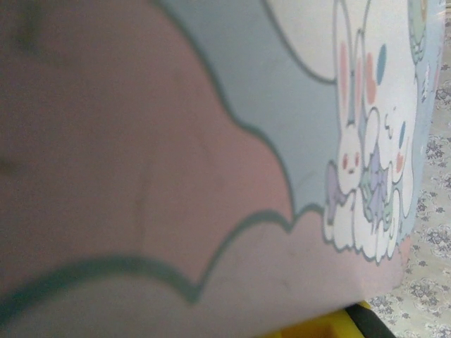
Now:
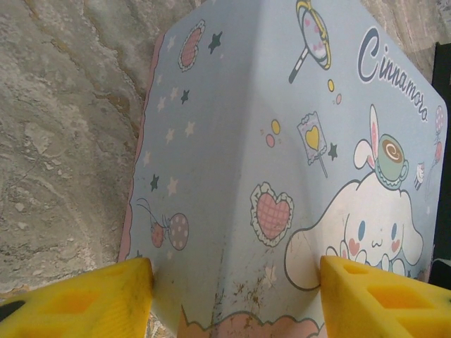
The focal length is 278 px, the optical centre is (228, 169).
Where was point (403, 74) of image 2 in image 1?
out of view
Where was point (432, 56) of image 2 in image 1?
out of view
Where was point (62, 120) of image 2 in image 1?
out of view
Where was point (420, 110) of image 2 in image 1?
out of view
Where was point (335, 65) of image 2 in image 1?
out of view
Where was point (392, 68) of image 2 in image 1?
out of view
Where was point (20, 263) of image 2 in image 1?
out of view
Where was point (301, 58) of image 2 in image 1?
out of view
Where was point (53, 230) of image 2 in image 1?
out of view
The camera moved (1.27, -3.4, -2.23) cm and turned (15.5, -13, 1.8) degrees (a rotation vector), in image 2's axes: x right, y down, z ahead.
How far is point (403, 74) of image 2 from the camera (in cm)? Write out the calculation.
Match in image 1: out of view, so can't triangulate
Depth ≈ 12.3 cm
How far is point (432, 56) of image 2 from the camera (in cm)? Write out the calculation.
Match in image 1: out of view, so can't triangulate
Depth ≈ 38.7 cm
